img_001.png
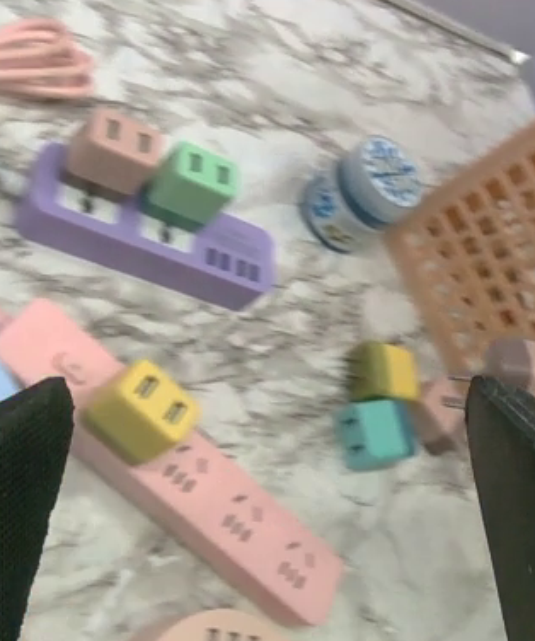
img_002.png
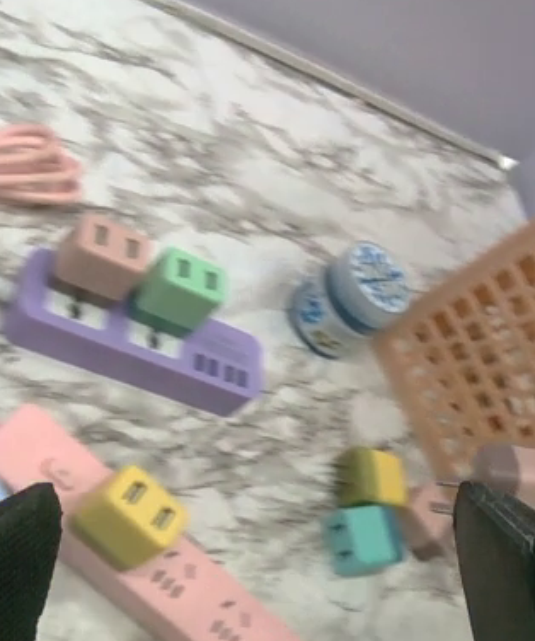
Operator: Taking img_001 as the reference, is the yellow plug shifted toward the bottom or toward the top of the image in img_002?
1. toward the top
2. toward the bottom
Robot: 2
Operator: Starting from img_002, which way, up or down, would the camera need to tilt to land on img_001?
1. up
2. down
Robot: 2
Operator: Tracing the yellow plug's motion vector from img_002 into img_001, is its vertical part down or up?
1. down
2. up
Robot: 2
